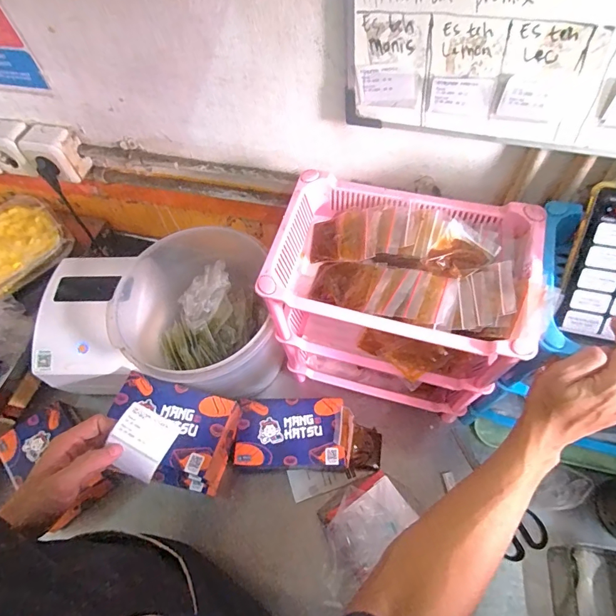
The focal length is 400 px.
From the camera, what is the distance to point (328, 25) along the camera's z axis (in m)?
0.434

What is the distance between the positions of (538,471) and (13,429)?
0.811m

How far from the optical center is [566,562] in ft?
1.923

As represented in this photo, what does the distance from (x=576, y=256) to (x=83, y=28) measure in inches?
25.64

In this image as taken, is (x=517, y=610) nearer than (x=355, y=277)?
No

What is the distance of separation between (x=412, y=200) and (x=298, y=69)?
0.212 metres

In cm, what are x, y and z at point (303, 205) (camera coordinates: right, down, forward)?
(-0.6, -13.7, 53.7)

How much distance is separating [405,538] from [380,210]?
375mm

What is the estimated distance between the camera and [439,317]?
43.4cm

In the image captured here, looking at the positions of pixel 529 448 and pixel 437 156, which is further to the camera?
pixel 437 156

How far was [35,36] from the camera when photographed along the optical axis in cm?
55.0

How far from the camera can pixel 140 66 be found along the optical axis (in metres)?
0.540

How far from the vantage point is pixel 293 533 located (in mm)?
642

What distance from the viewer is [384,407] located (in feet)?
2.422

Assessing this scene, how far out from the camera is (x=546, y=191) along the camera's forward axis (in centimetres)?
53.8

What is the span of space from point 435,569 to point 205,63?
612 millimetres

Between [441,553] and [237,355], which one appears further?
[237,355]

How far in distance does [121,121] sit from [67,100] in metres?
0.092

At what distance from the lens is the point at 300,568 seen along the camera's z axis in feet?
2.001

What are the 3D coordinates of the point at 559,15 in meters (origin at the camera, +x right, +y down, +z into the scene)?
(0.223, -0.258, 0.356)

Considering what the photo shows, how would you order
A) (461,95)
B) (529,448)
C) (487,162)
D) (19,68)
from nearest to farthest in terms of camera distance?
(529,448) < (461,95) < (487,162) < (19,68)

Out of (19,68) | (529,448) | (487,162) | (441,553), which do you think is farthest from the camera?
(19,68)

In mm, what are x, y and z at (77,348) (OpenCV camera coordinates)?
(-375, 66, 655)
